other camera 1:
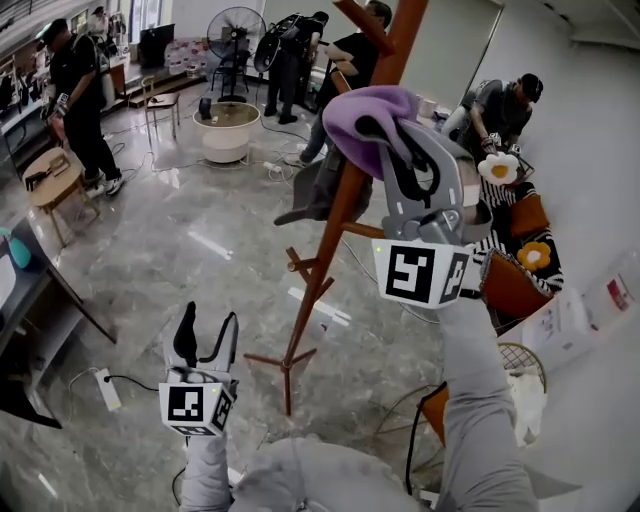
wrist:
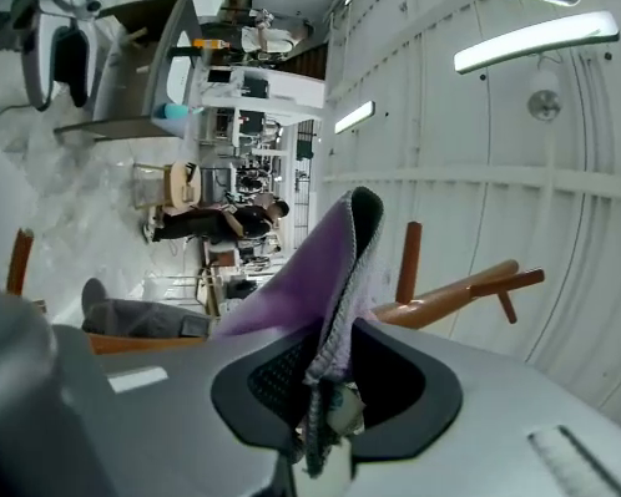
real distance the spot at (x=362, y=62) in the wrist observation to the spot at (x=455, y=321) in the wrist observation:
4.09 metres
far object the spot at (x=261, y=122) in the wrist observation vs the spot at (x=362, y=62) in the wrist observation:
The spot at (x=261, y=122) in the wrist observation
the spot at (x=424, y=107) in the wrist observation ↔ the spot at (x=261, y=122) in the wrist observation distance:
3.43 metres
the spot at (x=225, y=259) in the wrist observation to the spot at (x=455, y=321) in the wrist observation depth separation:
2.53 metres
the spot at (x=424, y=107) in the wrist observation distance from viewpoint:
1.42 metres
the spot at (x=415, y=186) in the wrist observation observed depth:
1.74 metres
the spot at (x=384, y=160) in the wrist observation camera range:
2.19 metres
